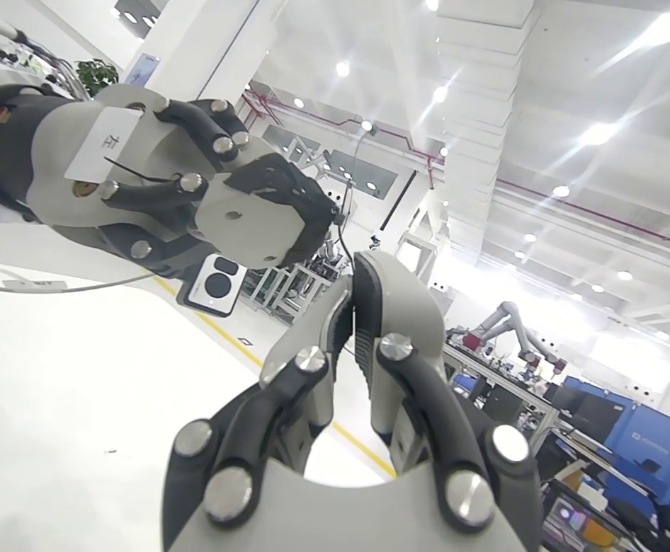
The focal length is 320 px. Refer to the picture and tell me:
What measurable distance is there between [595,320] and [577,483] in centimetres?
477.1

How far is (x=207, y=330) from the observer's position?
2.67 m

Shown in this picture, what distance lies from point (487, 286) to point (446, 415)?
294.12 inches

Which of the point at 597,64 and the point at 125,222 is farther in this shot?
the point at 597,64

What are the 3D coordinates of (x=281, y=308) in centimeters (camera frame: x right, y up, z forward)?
(-70.6, -44.1, 435.4)

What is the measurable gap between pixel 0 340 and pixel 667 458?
406.9 cm

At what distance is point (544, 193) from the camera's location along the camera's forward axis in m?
5.80

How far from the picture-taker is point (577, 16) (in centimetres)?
338.4

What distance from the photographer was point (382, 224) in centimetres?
728.1

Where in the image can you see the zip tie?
(139, 174)

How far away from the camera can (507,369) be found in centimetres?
337.6

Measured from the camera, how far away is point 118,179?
0.444ft

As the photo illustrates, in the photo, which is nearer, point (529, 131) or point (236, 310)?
point (236, 310)

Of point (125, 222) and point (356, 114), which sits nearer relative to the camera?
point (125, 222)

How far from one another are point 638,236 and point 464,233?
298.4 cm

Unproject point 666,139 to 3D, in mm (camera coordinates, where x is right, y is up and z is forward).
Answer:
(4317, 1778, 3849)

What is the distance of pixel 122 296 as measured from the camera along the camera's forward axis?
0.78 meters

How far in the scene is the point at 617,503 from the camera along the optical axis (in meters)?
2.55
